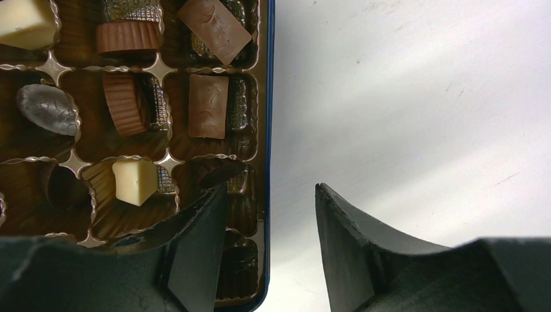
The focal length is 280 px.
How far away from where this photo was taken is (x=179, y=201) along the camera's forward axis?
15.0cm

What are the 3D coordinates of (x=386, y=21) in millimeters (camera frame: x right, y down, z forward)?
(71, -85, 175)

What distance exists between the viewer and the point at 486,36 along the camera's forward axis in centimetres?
18.6

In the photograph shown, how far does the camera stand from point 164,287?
0.06m

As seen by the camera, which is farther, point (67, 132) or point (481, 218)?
point (481, 218)

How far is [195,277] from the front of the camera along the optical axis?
88 millimetres

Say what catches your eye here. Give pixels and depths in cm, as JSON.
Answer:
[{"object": "white table", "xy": [422, 98], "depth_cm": 19.4}]

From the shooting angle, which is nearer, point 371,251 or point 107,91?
point 371,251

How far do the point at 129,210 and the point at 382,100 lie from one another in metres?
0.17

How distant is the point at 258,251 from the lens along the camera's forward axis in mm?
146

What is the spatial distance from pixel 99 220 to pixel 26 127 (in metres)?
0.06

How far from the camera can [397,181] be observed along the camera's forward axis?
0.21 m

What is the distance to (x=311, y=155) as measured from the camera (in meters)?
0.20

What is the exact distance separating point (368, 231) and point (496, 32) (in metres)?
0.19

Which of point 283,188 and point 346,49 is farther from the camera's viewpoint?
point 283,188

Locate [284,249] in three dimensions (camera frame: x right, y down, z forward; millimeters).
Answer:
(8, 73, 220)

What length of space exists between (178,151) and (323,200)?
0.258 ft

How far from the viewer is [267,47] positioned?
5.33 inches
